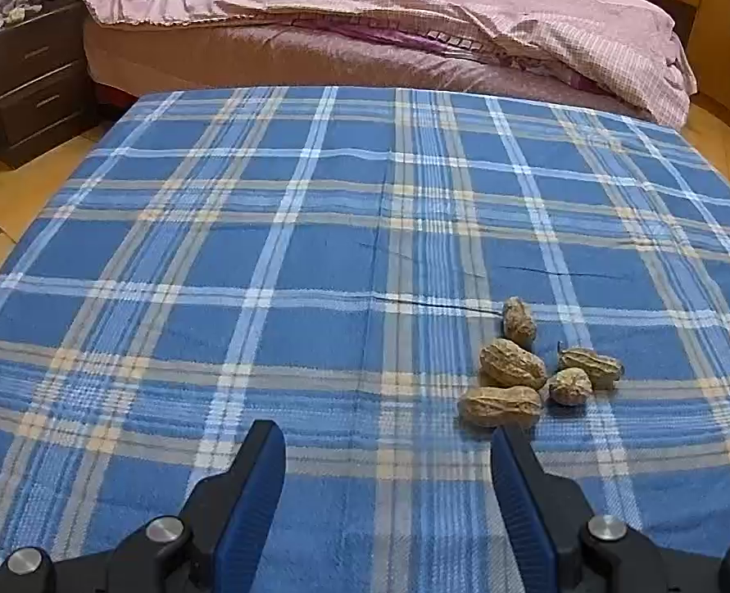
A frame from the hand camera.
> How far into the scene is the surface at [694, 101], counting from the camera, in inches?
93.6 in.
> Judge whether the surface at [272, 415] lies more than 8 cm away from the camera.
Yep.
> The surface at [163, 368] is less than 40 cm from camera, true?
Yep.
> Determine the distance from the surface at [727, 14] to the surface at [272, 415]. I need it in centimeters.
315.1 cm.
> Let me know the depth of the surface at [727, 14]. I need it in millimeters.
1943 mm.
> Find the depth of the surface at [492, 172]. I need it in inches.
13.3 in.
